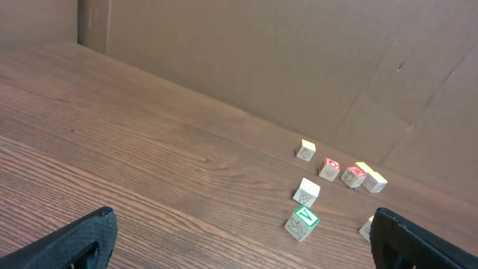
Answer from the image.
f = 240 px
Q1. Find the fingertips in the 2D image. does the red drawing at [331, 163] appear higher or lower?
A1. Higher.

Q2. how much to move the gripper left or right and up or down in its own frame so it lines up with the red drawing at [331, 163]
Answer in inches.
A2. Right by 7.1 in, down by 7.4 in.

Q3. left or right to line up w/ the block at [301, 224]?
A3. Right.

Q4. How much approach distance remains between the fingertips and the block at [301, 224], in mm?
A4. About 159 mm.

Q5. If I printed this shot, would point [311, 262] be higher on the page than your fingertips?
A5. No.

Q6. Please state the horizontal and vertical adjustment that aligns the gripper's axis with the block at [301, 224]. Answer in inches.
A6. Right by 3.1 in, down by 6.7 in.

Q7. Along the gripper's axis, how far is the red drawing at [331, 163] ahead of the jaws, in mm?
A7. About 333 mm.

